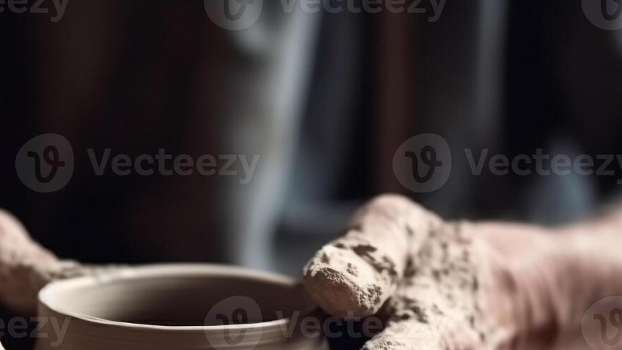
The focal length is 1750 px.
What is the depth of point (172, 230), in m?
0.838
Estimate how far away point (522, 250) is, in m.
0.739
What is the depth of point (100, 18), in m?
0.818
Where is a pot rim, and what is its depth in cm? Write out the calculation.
Pixel: (169, 270)
Opposite edges: (37, 292), (305, 295)
Apparent size = √((305 − 37)² + (295 − 292)²) = 268 px
Physical size ≈ 10.2 cm
Distance = focal length × physical size / apparent size = 1750 × 10.2 / 268 = 66.6 cm
